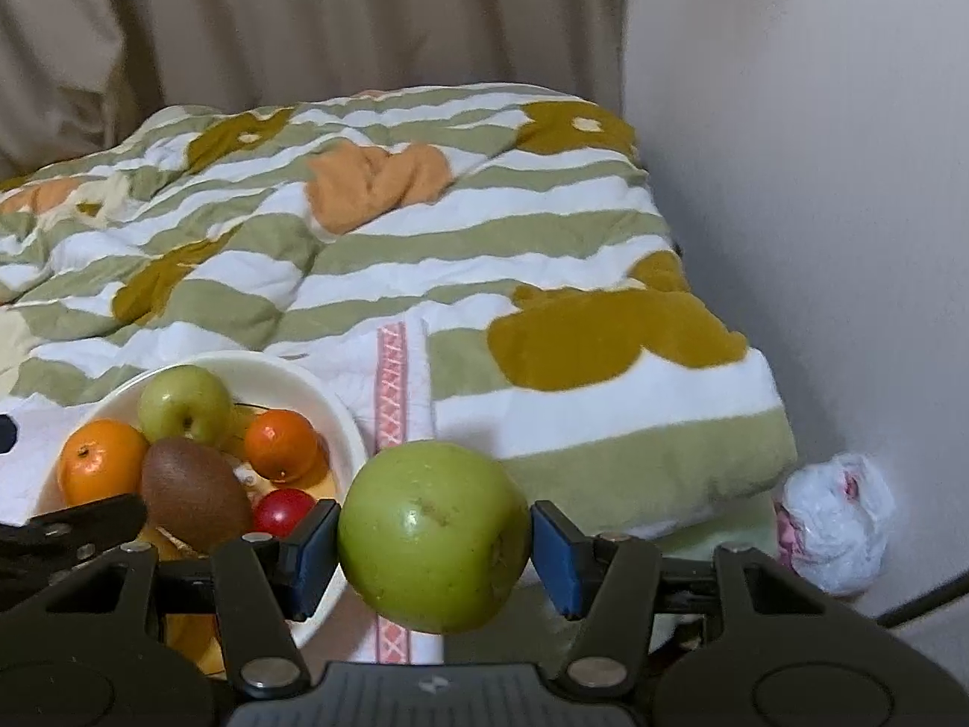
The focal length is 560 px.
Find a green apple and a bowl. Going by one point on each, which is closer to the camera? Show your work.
Green apple: pixel (433, 531), depth ≈ 11.4 cm
Bowl: pixel (259, 380), depth ≈ 30.6 cm
Comparison: 11.4 < 30.6
Closer to the camera: green apple
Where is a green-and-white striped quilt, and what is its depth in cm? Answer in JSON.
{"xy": [574, 356], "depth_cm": 44.6}
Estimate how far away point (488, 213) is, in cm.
73.1
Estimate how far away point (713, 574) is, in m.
0.081
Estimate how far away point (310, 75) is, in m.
1.191
